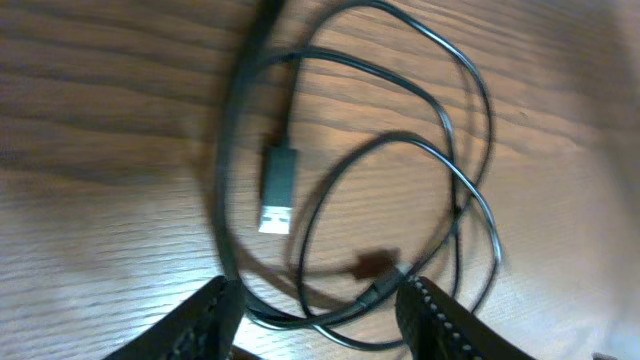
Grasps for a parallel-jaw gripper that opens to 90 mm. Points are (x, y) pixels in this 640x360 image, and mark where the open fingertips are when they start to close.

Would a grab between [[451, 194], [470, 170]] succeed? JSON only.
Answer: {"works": true}

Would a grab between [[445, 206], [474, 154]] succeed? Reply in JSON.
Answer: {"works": true}

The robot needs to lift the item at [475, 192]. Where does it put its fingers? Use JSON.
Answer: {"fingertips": [[462, 211], [483, 181]]}

